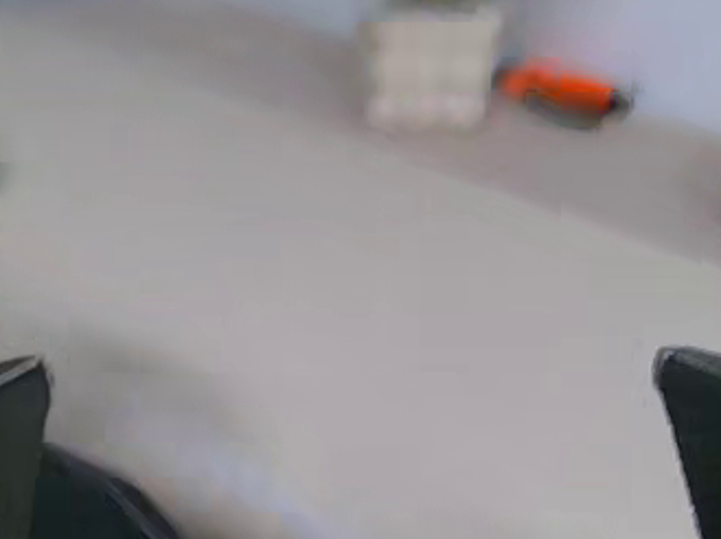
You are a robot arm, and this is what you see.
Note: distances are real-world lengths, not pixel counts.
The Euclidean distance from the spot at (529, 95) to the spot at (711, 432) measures 606 mm.
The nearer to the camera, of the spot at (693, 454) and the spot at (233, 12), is the spot at (693, 454).
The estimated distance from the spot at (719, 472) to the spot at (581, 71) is 631 mm.
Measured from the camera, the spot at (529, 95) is 675 mm away.
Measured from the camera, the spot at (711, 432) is 93 mm away.
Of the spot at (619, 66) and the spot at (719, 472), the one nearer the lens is the spot at (719, 472).
